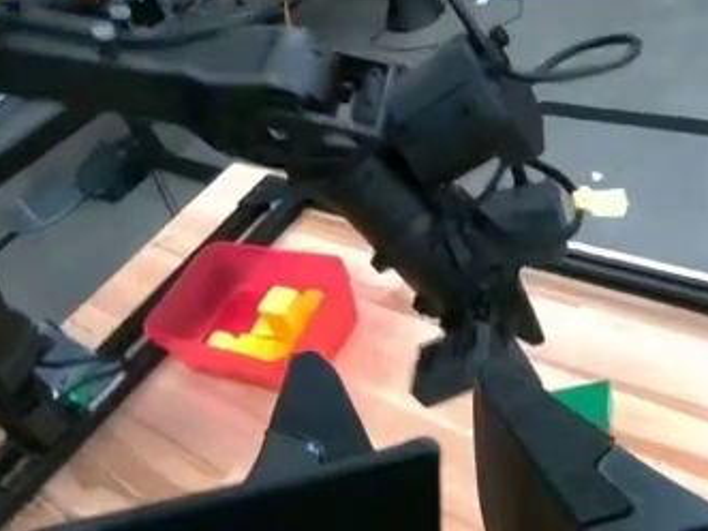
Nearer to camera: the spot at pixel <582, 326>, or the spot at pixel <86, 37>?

The spot at pixel <86, 37>

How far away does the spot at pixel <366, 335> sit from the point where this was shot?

Approx. 68.1 centimetres

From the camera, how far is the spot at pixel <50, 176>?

Approx. 309.3 centimetres

